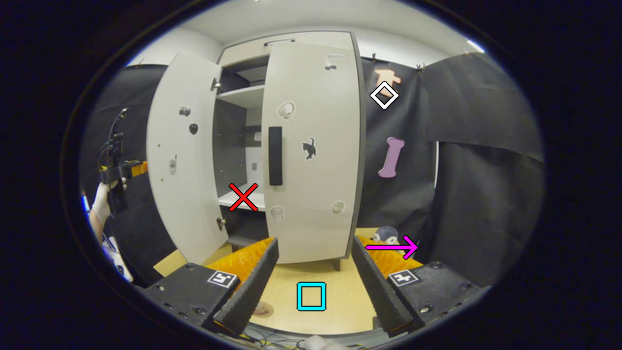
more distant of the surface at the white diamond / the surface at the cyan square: The surface at the white diamond.
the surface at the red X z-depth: 56.4 cm.
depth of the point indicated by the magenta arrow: 98.9 cm.
